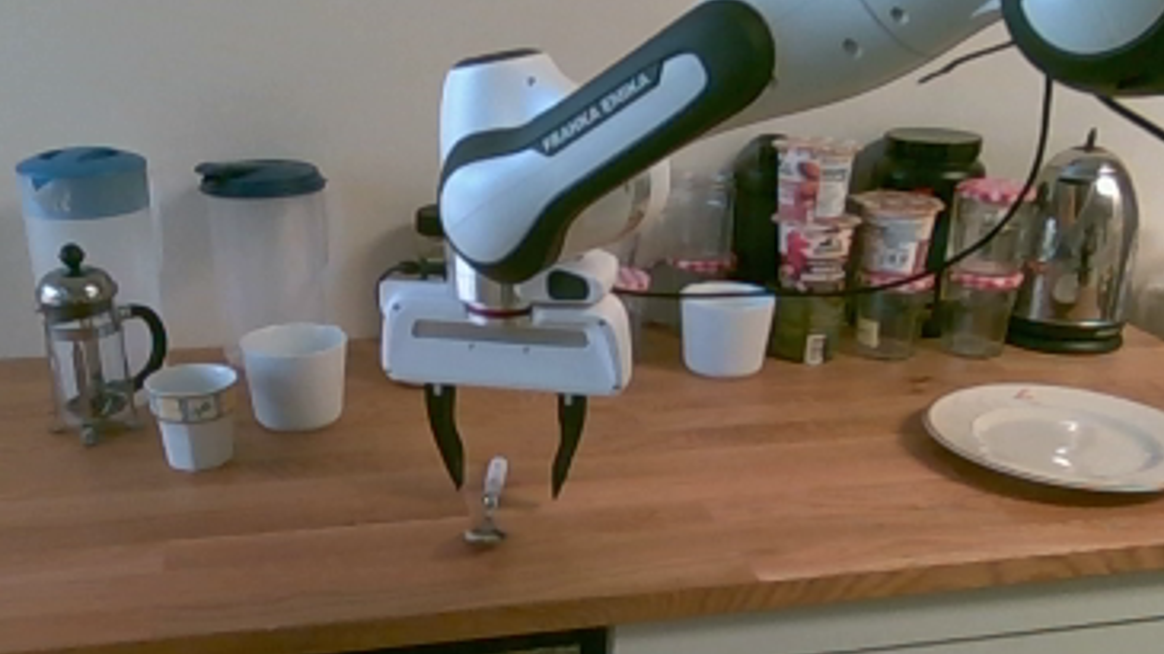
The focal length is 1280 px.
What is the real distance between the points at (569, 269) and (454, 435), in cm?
18.3
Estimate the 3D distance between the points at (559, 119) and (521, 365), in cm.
26.9
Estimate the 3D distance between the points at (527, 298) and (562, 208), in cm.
17.3
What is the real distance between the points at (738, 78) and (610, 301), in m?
0.29
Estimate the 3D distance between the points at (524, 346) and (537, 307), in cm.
3.9
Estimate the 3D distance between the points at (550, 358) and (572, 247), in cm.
16.5
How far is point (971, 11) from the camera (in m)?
0.66
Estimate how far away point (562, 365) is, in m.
0.99
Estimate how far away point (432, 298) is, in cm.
100.0
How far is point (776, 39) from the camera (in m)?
0.70
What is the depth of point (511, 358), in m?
1.00
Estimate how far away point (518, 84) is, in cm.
89.0
